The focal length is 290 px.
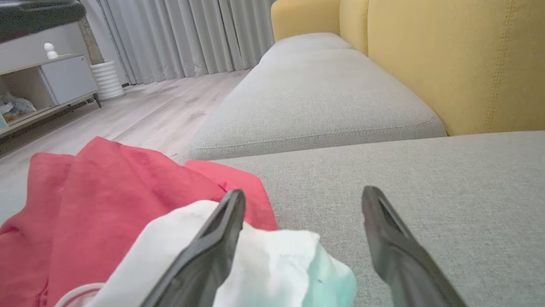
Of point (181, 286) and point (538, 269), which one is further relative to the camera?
point (538, 269)

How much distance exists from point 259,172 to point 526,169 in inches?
11.62

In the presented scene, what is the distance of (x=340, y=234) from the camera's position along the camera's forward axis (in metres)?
0.230

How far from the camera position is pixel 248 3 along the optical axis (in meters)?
3.419

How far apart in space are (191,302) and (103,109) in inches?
125.20

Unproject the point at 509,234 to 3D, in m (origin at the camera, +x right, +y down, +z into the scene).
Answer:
(0.182, 0.062, 0.200)

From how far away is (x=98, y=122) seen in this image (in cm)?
243.5

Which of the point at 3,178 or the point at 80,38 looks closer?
the point at 3,178

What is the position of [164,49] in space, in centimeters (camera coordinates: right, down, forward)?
(-130.5, -125.9, 372.6)

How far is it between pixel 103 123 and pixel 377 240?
2664 mm

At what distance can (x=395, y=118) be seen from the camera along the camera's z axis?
55.8 centimetres

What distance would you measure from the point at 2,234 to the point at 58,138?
2.456 metres

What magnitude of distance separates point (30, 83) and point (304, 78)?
8.243 feet

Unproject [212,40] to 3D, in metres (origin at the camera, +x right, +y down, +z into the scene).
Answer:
(-0.710, -1.343, 3.627)

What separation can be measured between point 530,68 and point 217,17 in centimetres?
355.9

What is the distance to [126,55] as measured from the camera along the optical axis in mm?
3800

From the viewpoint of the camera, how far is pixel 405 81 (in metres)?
0.845

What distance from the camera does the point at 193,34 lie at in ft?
11.895

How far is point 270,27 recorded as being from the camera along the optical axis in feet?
11.500

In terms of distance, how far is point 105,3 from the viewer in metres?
3.573

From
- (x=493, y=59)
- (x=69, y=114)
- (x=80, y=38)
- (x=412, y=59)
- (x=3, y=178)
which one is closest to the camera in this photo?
(x=493, y=59)

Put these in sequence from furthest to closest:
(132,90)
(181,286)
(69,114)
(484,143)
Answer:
1. (132,90)
2. (69,114)
3. (484,143)
4. (181,286)
